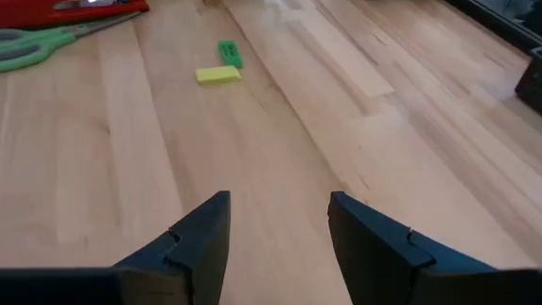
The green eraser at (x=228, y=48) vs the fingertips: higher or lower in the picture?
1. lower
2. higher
2

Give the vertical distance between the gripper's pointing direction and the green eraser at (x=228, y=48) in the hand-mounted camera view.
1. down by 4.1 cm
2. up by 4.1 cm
2

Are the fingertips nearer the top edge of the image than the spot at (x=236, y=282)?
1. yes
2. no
1

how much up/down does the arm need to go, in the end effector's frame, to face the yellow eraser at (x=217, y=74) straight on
up by 1.6 cm

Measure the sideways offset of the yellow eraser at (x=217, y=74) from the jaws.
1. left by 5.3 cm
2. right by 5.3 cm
1

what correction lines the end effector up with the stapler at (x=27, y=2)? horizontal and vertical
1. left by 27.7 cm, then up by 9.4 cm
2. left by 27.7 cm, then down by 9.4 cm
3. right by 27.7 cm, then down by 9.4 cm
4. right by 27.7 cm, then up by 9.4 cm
1

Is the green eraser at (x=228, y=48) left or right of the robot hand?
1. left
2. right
1

